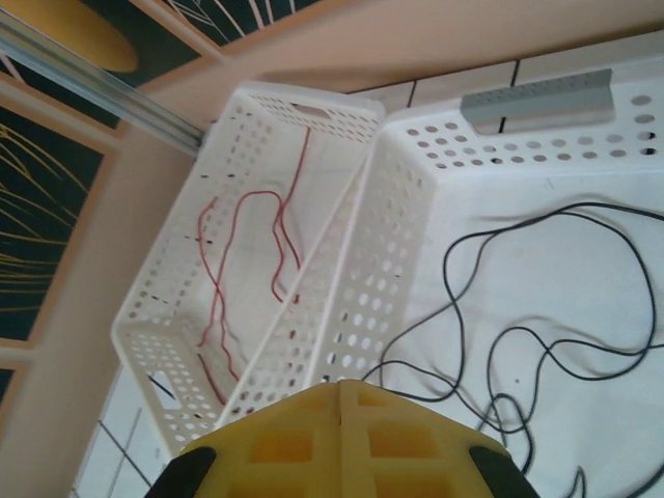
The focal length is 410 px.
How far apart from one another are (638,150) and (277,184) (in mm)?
358

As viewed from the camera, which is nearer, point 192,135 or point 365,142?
point 365,142

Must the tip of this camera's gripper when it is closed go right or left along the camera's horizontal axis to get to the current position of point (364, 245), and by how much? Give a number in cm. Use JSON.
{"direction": "right", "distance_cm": 2.1}

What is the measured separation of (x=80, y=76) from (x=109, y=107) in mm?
57

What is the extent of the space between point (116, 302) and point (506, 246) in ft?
2.063

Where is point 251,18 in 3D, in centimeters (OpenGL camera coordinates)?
(-7.9, 23.1, -40.0)

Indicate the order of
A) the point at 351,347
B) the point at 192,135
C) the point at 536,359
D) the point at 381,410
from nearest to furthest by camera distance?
the point at 381,410 < the point at 536,359 < the point at 351,347 < the point at 192,135

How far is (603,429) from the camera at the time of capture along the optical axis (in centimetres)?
22.3

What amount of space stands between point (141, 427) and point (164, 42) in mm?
485

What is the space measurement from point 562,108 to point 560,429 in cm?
18.2

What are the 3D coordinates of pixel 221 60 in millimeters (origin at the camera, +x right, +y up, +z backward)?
(-133, 232, -491)

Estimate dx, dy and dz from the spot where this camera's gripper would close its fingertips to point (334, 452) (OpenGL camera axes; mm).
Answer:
(-2, 4, 30)

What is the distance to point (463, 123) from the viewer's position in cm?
26.5

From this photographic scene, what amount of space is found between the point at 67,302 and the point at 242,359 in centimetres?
37.4

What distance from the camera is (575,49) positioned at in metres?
0.310

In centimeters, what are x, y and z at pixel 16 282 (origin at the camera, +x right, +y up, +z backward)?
(-45.7, -4.3, -58.8)

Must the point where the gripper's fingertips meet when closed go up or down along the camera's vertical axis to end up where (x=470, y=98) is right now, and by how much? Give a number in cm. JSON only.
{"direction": "up", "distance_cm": 13.0}

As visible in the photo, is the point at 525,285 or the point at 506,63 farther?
the point at 506,63

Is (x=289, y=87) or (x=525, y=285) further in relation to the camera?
(x=289, y=87)

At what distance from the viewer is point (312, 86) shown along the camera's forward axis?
481mm

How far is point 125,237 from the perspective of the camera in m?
0.683

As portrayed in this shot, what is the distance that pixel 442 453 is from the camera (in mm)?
62

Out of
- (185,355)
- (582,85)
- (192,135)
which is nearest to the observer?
(582,85)

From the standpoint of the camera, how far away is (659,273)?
0.228 m

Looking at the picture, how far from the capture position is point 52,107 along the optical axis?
0.598 metres

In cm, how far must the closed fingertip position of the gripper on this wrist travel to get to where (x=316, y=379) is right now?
18.1

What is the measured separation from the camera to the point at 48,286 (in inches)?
24.19
